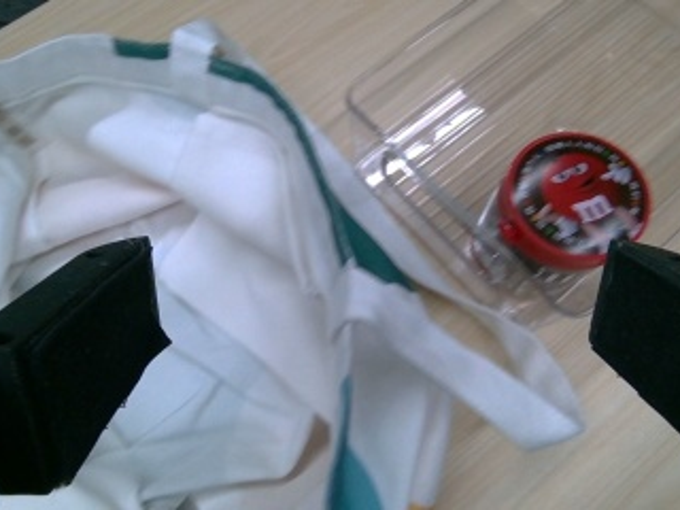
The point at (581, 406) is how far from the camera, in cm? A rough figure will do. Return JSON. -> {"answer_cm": 25}
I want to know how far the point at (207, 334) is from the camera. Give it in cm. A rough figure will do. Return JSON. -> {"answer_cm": 28}
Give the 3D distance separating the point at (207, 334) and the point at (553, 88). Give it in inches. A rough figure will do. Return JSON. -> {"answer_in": 11}
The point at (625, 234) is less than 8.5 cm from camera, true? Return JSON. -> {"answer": false}
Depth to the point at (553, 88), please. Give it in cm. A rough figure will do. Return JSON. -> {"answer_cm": 32}
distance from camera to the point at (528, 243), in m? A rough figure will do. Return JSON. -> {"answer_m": 0.21}
